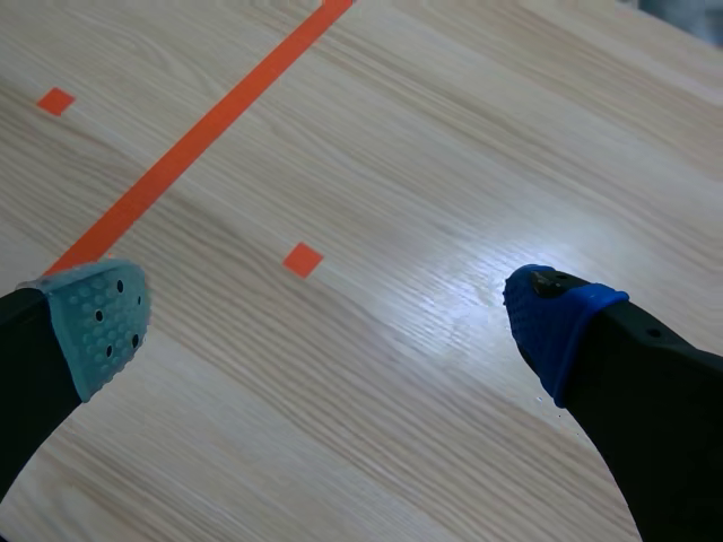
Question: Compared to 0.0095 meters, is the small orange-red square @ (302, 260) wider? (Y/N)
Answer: Y.

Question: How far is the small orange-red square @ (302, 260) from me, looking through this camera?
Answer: 298 millimeters.

